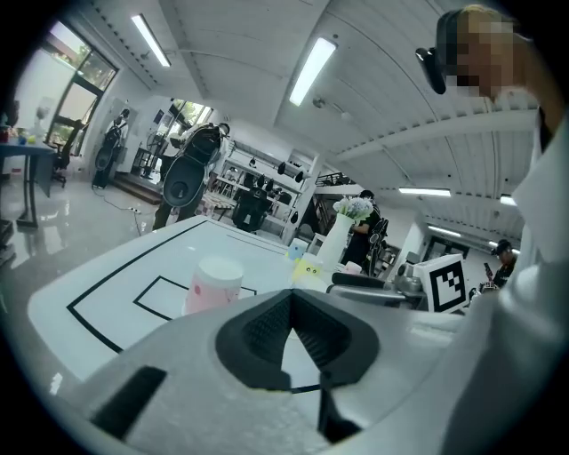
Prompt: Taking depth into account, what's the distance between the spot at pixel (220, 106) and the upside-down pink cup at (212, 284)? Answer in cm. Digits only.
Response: 435.3

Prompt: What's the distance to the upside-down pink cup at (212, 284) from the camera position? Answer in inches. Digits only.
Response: 4.7

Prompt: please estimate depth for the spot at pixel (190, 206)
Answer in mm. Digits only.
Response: 1219

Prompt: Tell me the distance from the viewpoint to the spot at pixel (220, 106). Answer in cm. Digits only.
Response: 259.5

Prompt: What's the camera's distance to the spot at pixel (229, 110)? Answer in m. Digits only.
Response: 2.694

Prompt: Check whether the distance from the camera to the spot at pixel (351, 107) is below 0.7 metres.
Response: no

